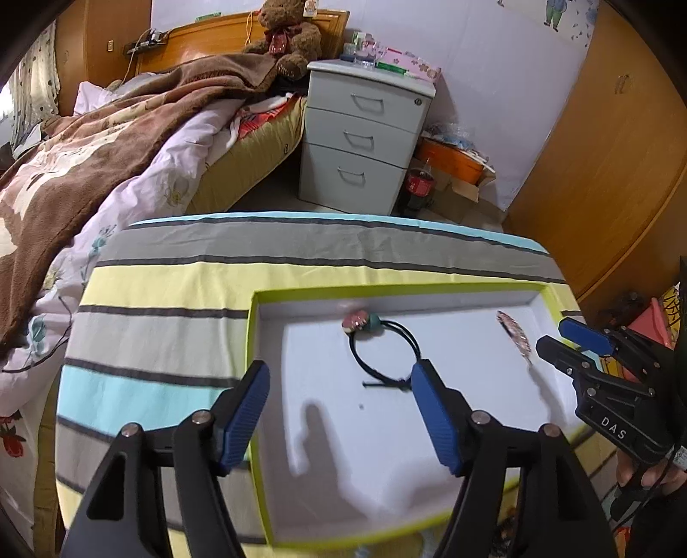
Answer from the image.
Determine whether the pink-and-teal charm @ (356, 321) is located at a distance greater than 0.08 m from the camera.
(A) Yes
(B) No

(A)

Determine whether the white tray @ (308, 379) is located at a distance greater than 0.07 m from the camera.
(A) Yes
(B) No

(A)

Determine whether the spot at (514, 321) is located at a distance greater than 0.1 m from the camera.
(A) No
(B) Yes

(B)

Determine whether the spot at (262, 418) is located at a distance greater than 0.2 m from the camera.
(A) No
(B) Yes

(A)

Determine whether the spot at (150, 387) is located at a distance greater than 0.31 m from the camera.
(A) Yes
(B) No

(B)

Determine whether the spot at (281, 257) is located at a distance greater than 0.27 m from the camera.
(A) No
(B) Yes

(A)

